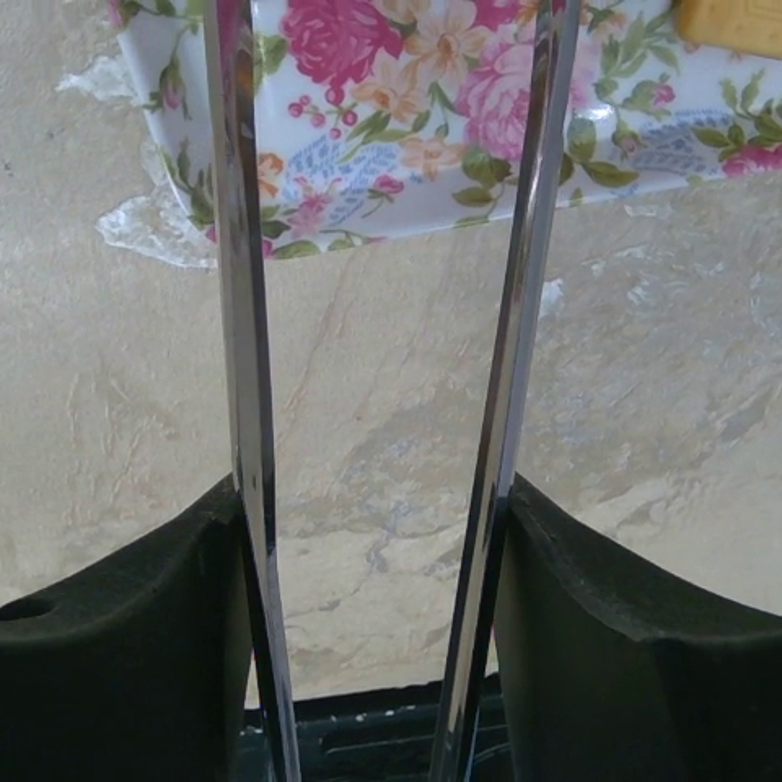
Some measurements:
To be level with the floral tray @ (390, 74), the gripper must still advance 3 in.
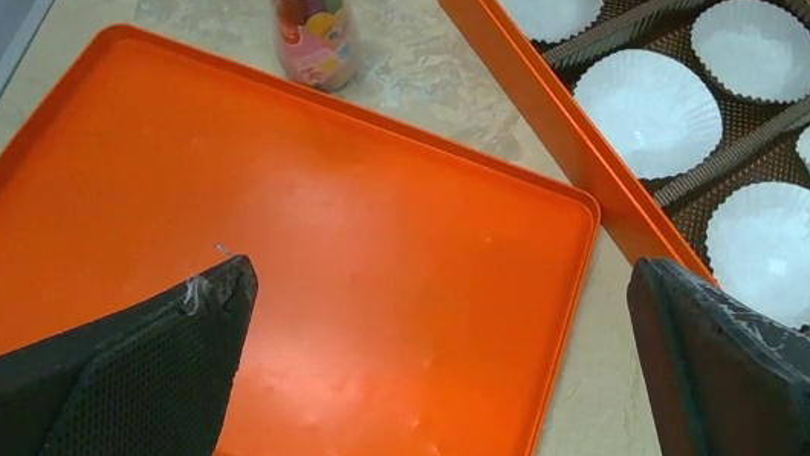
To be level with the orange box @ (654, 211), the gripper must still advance 5 in.
